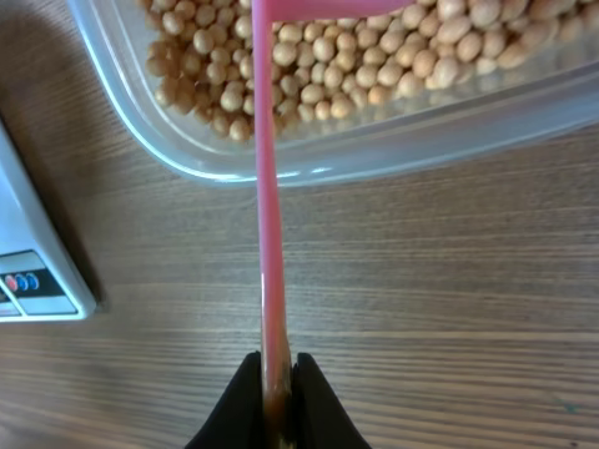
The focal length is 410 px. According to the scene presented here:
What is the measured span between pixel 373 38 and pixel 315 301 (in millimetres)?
135

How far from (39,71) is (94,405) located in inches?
11.22

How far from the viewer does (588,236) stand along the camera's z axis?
0.15m

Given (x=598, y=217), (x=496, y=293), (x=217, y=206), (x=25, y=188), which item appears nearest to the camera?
(x=598, y=217)

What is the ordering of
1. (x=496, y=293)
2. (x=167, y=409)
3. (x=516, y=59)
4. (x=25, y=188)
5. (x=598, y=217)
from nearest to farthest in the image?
(x=516, y=59) < (x=598, y=217) < (x=496, y=293) < (x=25, y=188) < (x=167, y=409)

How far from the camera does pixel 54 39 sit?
0.683 feet

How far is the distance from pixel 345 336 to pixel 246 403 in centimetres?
15.5

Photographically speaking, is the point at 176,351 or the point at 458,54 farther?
the point at 176,351

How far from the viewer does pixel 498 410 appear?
0.20 meters

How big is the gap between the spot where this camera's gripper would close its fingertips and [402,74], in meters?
0.09

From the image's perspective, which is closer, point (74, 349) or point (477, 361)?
point (477, 361)

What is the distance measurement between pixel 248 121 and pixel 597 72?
0.292 ft

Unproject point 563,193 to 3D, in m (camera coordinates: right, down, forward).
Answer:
(0.097, -0.011, 0.153)

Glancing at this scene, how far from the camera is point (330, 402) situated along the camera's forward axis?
0.07 m

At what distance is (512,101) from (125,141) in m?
0.19

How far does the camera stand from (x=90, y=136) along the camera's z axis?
226mm

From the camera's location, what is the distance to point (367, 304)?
0.667 ft

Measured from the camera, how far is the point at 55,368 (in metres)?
0.35

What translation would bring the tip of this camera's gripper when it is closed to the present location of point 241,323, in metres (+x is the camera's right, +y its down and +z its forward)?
(-0.030, 0.025, 0.146)

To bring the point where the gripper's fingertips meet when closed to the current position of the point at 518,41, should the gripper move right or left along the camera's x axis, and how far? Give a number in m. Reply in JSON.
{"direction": "right", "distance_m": 0.060}

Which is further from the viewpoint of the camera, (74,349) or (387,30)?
(74,349)

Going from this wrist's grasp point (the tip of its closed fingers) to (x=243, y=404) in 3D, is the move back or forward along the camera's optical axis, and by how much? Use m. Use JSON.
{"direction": "back", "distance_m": 0.028}

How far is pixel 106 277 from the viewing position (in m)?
0.27

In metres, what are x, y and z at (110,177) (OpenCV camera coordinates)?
(-0.111, -0.028, 0.232)

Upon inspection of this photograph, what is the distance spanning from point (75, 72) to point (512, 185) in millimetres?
220

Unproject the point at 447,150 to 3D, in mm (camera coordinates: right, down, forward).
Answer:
(34, -17, 95)

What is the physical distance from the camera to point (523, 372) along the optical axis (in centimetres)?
18.7
